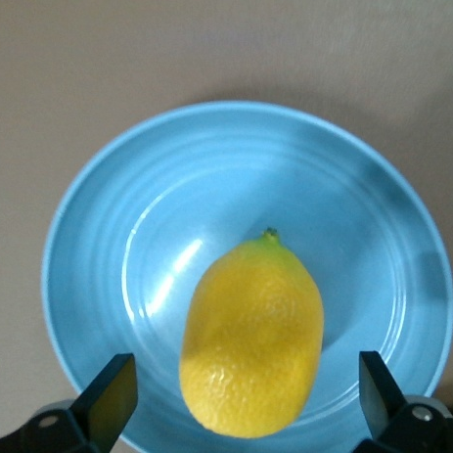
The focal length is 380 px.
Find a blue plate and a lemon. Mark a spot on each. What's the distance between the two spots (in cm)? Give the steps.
Blue plate: at (94, 239), depth ~ 18.7 cm
Lemon: at (252, 339), depth ~ 13.9 cm
Difference across the image ~ 8.8 cm
Depth difference = 18.7 - 13.9 = 4.8 cm
Total distance = sqrt(difference across the image**2 + depth difference**2) = sqrt(8.8**2 + 4.8**2) = 10.0 cm
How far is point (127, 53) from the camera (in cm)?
18.1
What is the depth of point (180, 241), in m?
0.191
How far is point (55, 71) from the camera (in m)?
0.187
